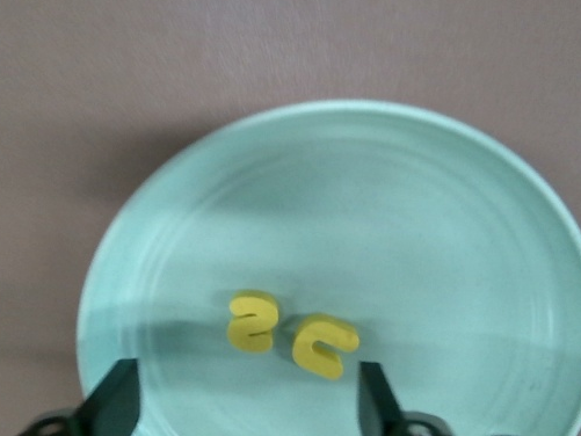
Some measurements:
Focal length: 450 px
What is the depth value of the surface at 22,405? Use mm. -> 203 millimeters.
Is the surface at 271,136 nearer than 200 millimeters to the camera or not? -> Yep.
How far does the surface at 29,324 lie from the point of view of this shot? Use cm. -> 19 centimeters.
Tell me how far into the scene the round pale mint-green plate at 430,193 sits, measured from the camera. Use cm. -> 18 centimeters.
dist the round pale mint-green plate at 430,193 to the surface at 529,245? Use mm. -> 42 millimeters.
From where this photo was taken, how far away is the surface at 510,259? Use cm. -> 18 centimeters.
